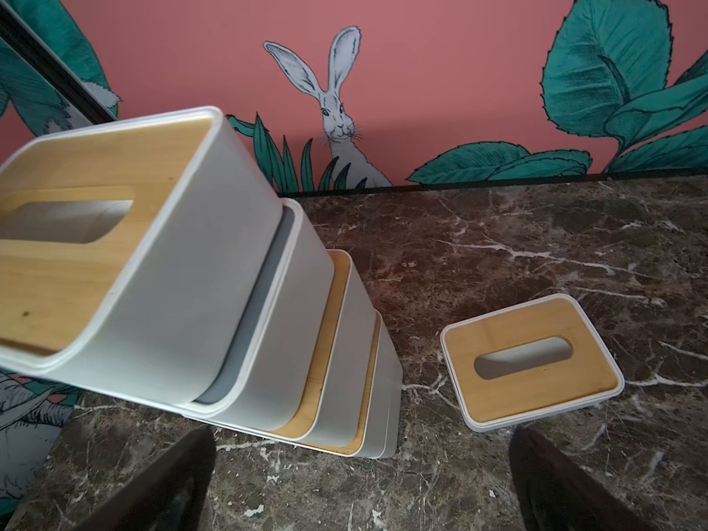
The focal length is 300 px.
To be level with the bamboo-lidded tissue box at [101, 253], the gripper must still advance 43 mm.
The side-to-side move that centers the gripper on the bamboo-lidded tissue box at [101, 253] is 101 mm left.
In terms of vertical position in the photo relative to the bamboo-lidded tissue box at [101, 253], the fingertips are further down.
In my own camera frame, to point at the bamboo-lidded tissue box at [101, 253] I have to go up.
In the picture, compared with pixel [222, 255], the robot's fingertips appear lower.
